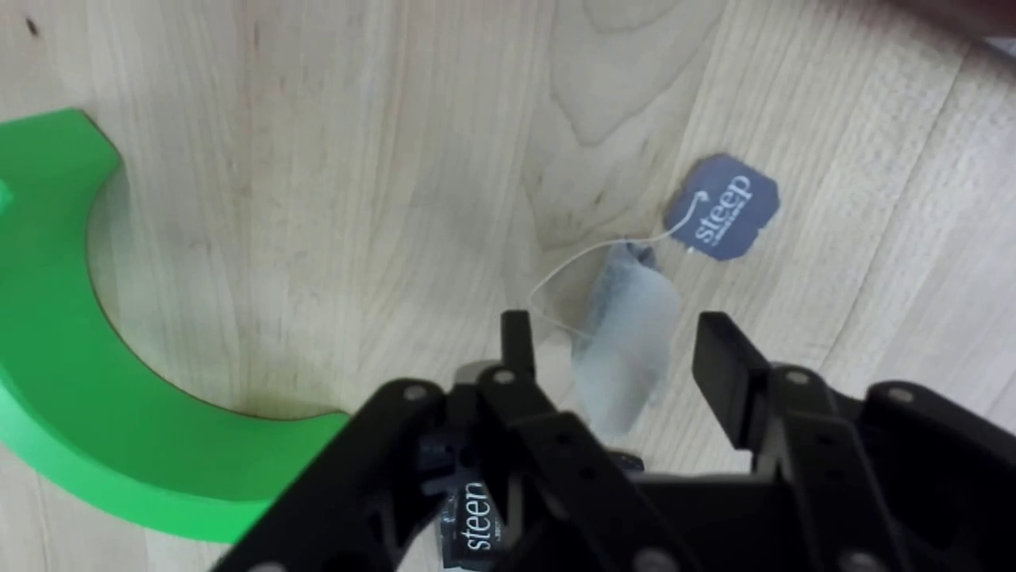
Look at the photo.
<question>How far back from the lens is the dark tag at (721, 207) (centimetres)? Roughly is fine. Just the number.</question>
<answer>17</answer>
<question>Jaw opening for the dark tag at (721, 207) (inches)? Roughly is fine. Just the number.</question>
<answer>1</answer>
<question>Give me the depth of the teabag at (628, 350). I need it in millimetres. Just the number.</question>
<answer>156</answer>
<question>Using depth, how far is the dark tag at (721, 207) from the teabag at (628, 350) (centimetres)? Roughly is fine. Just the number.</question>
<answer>5</answer>
